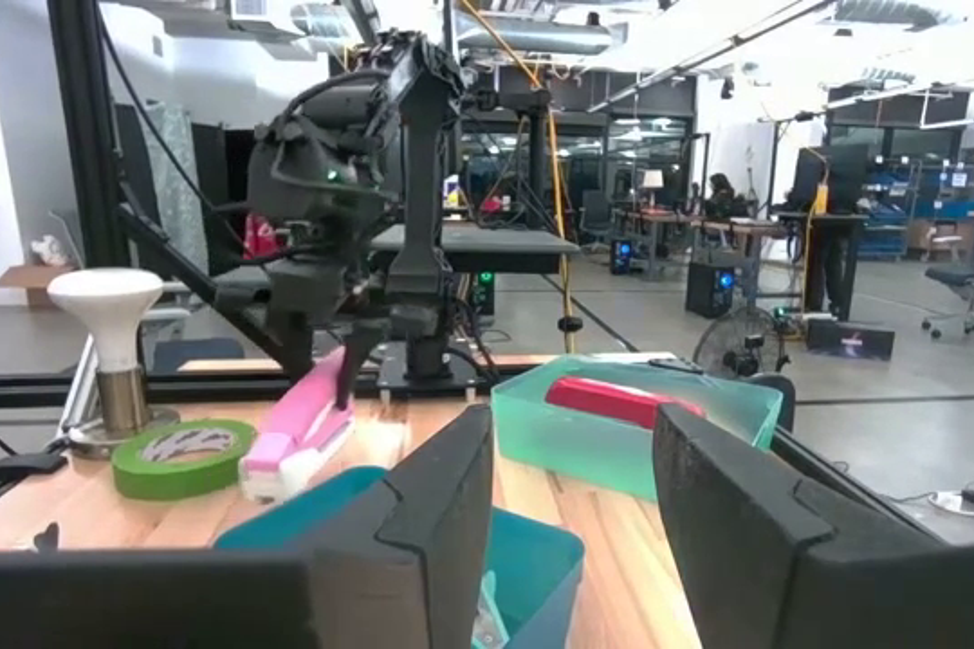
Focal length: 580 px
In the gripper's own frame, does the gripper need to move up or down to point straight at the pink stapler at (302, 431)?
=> The gripper should go down.
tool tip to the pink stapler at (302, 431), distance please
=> The gap is 39.3 centimeters.
